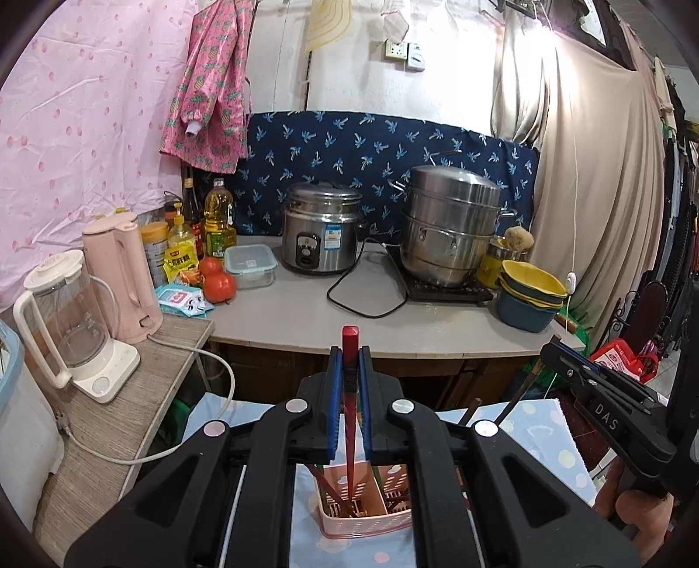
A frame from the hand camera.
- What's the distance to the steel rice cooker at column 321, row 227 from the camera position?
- Around 739 millimetres
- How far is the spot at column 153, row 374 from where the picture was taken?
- Around 365 millimetres
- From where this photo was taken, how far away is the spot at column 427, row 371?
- Around 736 millimetres
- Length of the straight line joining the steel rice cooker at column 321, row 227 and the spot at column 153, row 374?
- Around 561 millimetres
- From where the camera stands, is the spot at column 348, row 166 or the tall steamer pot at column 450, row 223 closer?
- The tall steamer pot at column 450, row 223
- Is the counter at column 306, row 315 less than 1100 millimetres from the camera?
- Yes
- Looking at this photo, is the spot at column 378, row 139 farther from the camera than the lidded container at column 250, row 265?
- Yes
